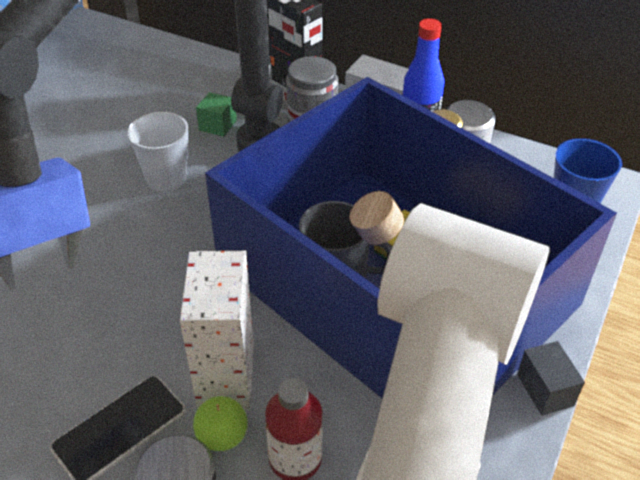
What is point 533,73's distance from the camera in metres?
1.428

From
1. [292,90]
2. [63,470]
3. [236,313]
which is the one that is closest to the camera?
[236,313]

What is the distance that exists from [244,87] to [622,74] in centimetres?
66.6

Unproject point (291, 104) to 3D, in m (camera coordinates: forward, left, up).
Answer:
(1.224, 0.045, 0.213)

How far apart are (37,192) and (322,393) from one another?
40.6 cm

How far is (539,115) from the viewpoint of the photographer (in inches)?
58.22

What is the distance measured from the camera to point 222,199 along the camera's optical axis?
970mm

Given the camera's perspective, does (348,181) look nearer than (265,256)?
No

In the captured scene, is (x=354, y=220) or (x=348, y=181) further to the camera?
(x=348, y=181)

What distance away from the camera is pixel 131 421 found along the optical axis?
2.965 feet

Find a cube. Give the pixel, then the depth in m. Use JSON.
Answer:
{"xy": [215, 114], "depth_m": 1.261}

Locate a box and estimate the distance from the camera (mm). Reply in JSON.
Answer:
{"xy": [293, 35], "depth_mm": 1247}

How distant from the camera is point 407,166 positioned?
1139mm

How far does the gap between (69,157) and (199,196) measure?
0.778 ft

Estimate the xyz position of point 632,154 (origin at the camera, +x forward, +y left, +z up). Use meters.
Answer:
(1.440, -0.578, 0.158)

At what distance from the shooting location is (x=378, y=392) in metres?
0.935

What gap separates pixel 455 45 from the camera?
57.71 inches

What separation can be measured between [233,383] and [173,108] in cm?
62.3

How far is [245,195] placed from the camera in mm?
938
